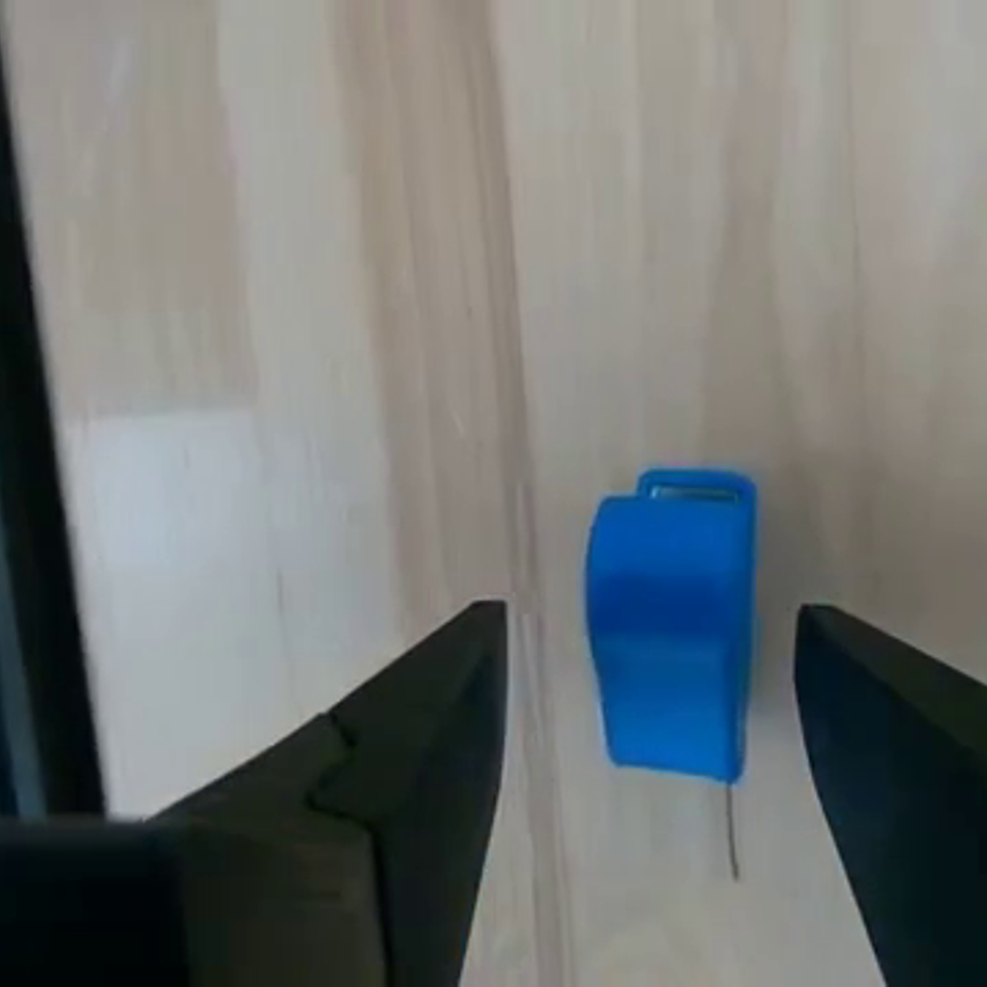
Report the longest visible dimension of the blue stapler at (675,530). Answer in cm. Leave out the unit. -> 3.9
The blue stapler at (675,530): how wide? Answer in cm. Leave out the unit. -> 2.0
